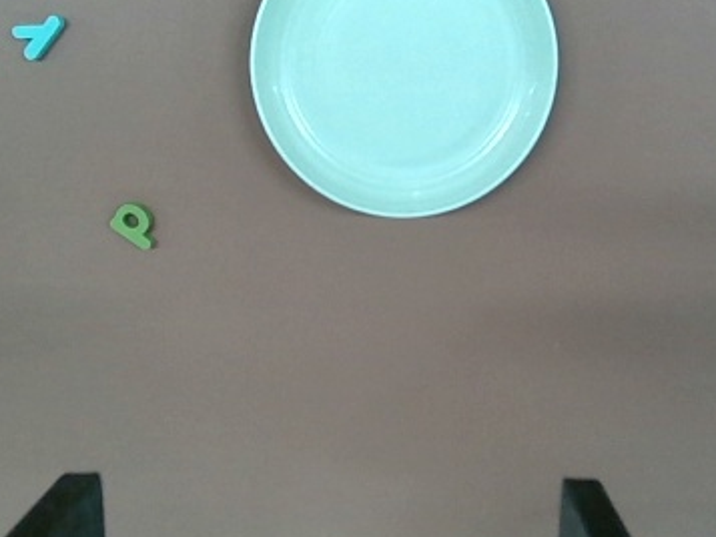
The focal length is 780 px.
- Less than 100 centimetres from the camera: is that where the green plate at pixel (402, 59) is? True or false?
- true
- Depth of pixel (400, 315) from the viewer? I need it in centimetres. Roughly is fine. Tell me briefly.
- The photo places pixel (400, 315) at a depth of 57 centimetres.
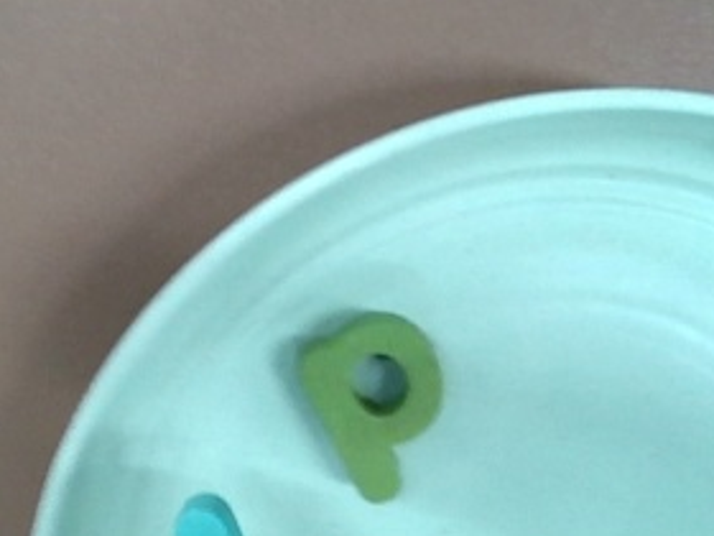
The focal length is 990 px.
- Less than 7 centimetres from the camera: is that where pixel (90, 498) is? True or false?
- false
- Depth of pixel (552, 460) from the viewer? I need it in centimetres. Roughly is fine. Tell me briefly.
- The photo places pixel (552, 460) at a depth of 19 centimetres.
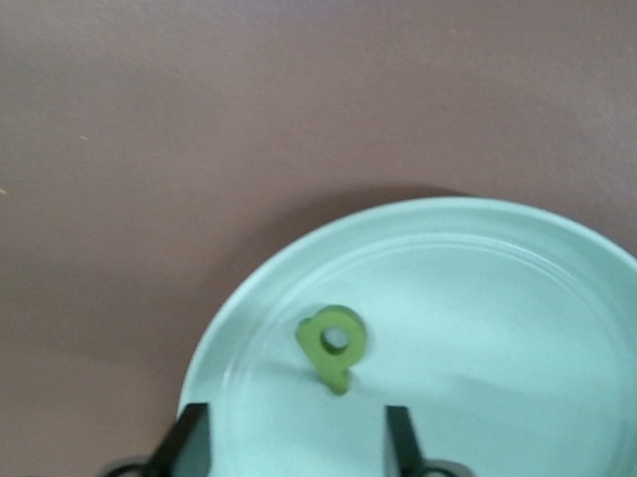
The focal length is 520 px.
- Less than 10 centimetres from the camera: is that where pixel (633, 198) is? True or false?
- false
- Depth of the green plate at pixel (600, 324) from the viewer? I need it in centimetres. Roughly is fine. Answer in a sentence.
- The photo places the green plate at pixel (600, 324) at a depth of 19 centimetres.
